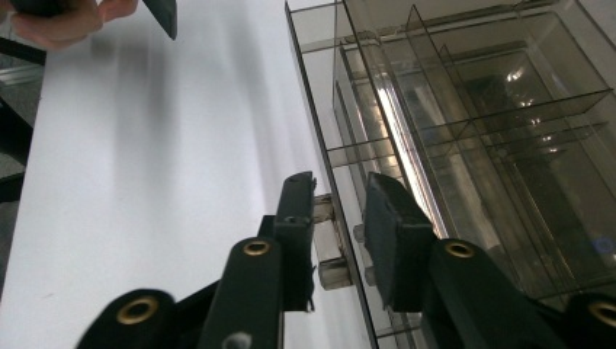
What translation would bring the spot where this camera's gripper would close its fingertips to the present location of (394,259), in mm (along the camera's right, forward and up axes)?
(12, -35, -14)

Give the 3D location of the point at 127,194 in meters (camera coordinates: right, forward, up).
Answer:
(-0.134, 0.233, -0.015)

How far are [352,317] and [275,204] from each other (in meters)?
0.088

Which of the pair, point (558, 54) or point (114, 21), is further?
point (114, 21)

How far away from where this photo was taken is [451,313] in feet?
0.198

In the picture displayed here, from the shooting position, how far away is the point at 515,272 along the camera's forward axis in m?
0.183

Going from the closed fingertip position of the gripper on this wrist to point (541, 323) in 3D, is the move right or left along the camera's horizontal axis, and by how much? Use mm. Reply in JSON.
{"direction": "right", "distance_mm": 29}

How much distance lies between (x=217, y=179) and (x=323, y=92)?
0.357 feet

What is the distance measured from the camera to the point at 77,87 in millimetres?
277

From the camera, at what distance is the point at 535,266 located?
18.2 centimetres

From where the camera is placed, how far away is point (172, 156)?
0.798 feet

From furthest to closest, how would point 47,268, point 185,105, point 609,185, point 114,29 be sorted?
point 114,29
point 185,105
point 47,268
point 609,185

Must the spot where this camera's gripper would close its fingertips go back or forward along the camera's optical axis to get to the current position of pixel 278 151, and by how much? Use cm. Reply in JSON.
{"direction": "forward", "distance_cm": 12.6}

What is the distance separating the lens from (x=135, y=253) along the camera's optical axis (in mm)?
214

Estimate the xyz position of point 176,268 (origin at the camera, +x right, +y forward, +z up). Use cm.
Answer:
(-8.7, 20.8, -6.2)

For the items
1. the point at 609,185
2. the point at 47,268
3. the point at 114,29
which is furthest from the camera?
the point at 114,29

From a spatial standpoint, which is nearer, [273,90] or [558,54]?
[558,54]

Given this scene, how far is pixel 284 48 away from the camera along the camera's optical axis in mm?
278

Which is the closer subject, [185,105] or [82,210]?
[82,210]

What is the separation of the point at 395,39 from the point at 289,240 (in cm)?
15.3

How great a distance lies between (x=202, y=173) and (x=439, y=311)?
0.199 metres

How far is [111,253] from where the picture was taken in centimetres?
21.5

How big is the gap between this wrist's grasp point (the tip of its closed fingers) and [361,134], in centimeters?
7.6

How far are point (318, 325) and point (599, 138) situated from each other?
0.617 feet

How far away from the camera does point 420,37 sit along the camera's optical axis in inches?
7.09

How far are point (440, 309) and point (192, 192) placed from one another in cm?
19.7

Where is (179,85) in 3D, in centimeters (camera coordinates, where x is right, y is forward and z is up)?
(-11.0, 27.1, 7.7)
